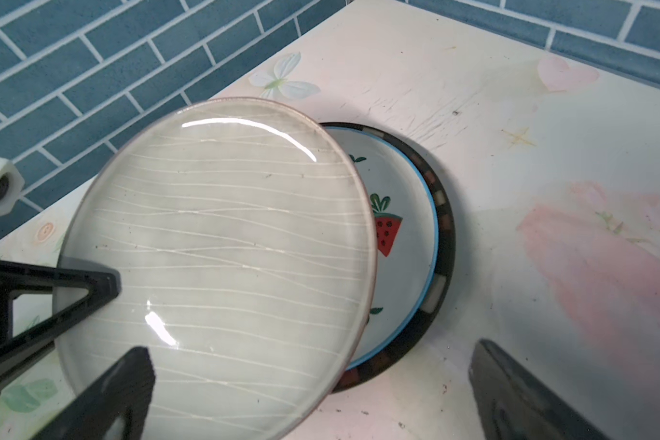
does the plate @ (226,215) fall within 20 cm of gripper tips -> yes
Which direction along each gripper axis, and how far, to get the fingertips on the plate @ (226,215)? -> left by 5.0 cm, down by 3.2 cm and forward by 11.9 cm
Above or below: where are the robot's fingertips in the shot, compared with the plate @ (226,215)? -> below
